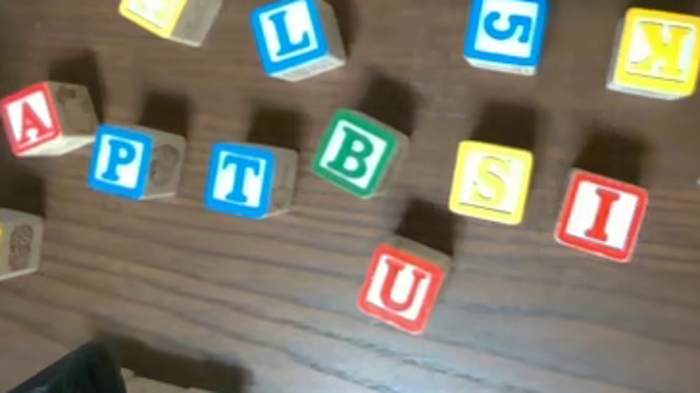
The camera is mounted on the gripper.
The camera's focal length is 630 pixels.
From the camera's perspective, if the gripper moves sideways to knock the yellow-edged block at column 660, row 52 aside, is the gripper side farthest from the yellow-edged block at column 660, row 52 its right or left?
left
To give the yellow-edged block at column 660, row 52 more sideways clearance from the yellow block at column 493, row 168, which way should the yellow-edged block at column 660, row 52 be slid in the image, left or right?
right
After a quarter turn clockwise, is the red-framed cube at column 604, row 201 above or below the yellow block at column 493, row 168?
below
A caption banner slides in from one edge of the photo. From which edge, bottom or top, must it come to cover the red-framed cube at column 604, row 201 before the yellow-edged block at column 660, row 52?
bottom
